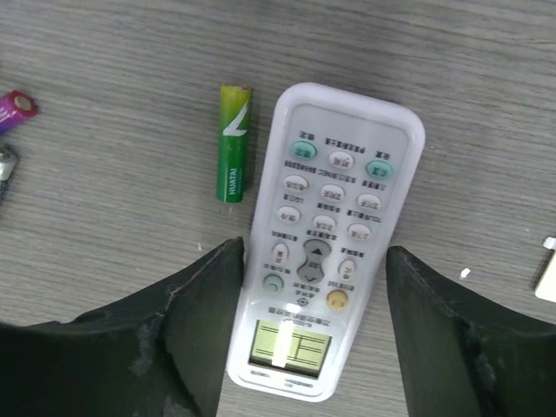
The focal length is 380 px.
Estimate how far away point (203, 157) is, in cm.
14.7
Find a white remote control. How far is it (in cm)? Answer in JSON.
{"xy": [345, 143], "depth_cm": 11.7}
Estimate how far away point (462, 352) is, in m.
0.066
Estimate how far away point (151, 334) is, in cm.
6.6
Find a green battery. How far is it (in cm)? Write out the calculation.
Position in the image: (235, 93)
Endpoints: (231, 202), (236, 86)
Size in pixels = sqrt((236 - 231)^2 + (202 - 86)^2) = 116 px
Actual size ≈ 4.2 cm
Distance = focal length * actual size / size in pixels = 380 * 4.2 / 116 = 13.8 cm
